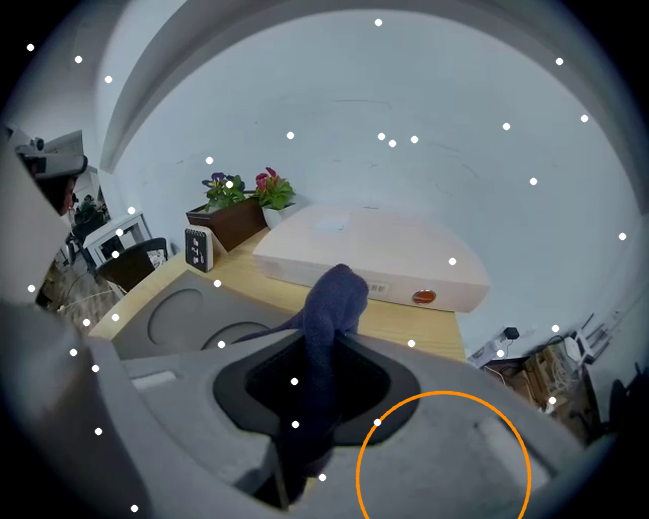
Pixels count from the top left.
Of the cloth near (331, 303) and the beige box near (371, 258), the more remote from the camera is the beige box.
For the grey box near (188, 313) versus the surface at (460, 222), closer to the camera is the grey box near (188, 313).
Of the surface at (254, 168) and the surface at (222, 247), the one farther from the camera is the surface at (254, 168).
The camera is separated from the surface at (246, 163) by 388 millimetres.
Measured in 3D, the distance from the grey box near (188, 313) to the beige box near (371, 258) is 222 millimetres.
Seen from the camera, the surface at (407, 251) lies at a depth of 189 millimetres.
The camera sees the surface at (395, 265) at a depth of 169 millimetres.
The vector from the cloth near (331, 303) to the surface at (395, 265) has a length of 109 millimetres.
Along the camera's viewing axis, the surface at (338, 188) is 358 millimetres out.
